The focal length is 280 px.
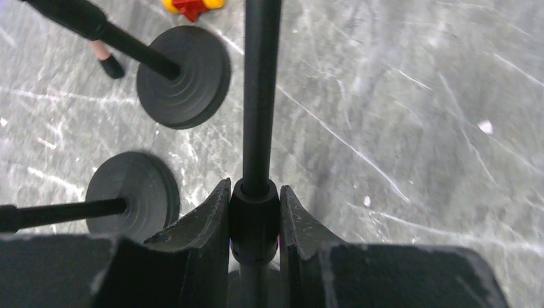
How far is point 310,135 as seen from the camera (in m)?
0.253

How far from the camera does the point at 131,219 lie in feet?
0.928

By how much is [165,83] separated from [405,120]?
23.1cm

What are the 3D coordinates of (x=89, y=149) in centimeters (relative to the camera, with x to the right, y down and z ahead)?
(-22.0, -0.7, 33.2)

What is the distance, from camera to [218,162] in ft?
0.912

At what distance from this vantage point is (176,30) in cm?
29.3

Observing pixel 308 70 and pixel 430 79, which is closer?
pixel 430 79

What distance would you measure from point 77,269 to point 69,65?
424 mm

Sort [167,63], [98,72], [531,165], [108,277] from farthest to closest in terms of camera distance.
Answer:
[98,72] > [167,63] > [531,165] > [108,277]

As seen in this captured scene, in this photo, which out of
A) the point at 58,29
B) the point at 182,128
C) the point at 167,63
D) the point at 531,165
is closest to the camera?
the point at 531,165

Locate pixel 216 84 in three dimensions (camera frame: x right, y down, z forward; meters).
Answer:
(-0.054, -0.071, 0.274)

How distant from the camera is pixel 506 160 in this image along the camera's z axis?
0.677 ft

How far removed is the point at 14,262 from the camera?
0.106 ft

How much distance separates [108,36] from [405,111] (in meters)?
0.240

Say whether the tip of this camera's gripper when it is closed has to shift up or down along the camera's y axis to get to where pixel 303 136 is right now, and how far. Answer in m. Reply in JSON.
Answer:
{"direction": "up", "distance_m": 0.035}

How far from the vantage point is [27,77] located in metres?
0.378

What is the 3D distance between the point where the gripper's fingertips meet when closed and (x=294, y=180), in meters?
0.108

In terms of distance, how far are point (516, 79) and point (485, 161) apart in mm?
67

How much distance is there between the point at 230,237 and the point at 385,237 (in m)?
0.188

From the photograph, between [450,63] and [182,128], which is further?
[182,128]

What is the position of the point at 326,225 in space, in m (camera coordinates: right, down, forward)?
(0.048, 0.061, 0.241)

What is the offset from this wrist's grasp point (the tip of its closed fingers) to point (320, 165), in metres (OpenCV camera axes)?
(0.050, -0.009, 0.098)

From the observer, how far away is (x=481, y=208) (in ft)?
0.683

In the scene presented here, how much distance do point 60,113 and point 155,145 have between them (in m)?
0.158

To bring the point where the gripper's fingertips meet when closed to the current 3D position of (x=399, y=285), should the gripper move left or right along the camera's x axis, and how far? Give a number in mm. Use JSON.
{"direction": "right", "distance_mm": 21}

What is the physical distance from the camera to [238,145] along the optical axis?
0.273 meters
